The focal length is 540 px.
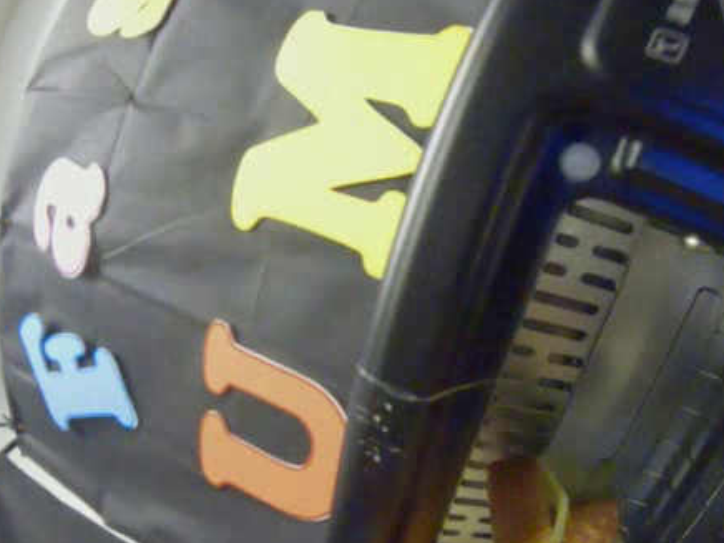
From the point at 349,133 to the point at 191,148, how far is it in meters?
0.286

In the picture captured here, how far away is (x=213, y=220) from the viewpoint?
77.4cm

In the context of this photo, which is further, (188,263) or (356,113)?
(188,263)

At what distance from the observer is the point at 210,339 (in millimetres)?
784

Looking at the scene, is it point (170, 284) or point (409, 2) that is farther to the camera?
point (170, 284)

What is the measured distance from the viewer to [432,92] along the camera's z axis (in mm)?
606

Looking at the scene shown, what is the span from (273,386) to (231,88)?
0.503m

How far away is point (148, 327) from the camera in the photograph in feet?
2.763

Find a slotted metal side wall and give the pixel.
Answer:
(553, 336)

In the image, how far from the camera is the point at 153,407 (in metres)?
0.851

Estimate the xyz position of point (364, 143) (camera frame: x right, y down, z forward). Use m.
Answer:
(-0.006, -0.181, 0.653)

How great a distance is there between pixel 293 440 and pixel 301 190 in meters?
0.392

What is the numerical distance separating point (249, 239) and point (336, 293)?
163 mm

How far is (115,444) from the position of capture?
90.7 cm

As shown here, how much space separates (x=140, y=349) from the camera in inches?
33.66

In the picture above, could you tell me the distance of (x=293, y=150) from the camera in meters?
0.703

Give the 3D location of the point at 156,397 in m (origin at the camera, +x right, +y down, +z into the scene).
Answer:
(-0.366, 0.218, 0.846)
